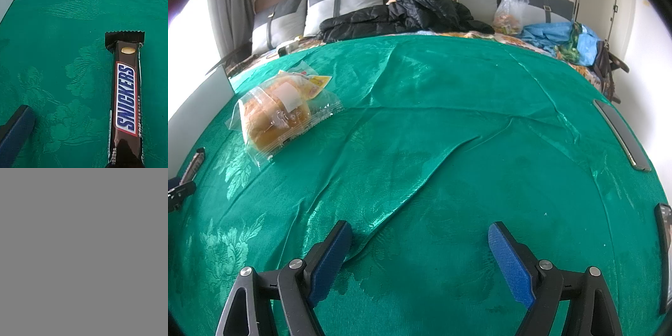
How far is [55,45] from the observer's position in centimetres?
14.6

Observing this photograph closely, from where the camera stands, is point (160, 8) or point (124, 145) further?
point (160, 8)

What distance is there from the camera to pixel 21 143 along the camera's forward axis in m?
0.097

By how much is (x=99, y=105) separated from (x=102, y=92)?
0.010m

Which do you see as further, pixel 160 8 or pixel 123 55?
pixel 160 8

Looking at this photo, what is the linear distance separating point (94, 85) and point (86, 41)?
4.2cm

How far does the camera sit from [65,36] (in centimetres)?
15.0

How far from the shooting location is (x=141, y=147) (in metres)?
0.086

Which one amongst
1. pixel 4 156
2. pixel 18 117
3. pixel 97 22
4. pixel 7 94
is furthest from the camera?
pixel 97 22

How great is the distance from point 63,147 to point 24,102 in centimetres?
4.5

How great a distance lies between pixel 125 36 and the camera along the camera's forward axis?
0.121m

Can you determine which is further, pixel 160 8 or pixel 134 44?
pixel 160 8

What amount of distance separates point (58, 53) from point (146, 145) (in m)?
0.097

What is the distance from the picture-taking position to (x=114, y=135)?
0.292 ft

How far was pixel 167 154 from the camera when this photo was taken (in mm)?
96

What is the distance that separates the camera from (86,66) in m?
0.133

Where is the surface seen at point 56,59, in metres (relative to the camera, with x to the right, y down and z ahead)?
(-0.023, -0.019, 0.139)

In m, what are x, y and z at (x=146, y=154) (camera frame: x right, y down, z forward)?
(0.037, 0.046, 0.098)

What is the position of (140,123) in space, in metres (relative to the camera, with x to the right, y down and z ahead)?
(0.030, 0.022, 0.091)

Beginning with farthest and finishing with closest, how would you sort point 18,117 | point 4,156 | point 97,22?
1. point 97,22
2. point 18,117
3. point 4,156

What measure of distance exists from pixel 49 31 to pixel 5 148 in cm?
11.2

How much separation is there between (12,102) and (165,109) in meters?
0.111

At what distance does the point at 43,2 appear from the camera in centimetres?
17.8
